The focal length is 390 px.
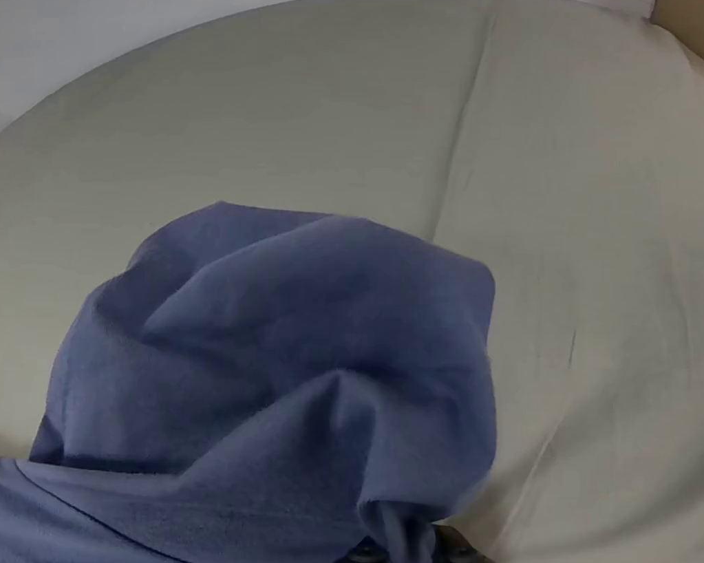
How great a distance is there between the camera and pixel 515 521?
8.3 centimetres

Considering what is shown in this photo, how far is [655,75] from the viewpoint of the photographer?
0.258 metres

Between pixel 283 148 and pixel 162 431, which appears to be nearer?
pixel 162 431

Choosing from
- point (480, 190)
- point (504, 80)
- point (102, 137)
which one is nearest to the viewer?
point (480, 190)

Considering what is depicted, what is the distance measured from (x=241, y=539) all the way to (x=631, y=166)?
0.240m

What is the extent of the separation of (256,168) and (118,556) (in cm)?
18.0

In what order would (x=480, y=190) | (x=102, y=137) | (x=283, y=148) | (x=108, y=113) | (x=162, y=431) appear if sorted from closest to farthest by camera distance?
(x=162, y=431)
(x=480, y=190)
(x=283, y=148)
(x=102, y=137)
(x=108, y=113)

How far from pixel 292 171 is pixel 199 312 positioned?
0.094 meters

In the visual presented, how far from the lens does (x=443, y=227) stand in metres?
0.152

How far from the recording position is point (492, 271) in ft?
0.443

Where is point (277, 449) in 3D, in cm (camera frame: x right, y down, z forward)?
(-2.3, 4.7, 10.4)

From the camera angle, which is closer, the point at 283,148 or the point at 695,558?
the point at 695,558

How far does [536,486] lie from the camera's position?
88 mm

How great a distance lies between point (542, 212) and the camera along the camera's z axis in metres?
0.151

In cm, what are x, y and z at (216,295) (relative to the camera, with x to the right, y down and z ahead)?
(-4.5, 0.3, 12.6)

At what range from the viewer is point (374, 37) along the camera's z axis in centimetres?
31.8

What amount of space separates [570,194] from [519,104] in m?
0.088

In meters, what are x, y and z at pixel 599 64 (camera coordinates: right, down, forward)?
(0.195, -0.200, 0.263)

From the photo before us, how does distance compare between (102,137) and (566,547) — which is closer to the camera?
(566,547)

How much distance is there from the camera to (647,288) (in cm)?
12.2

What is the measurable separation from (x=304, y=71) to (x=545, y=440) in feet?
0.969

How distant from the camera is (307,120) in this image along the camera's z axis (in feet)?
0.736

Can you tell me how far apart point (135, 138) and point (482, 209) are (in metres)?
0.263
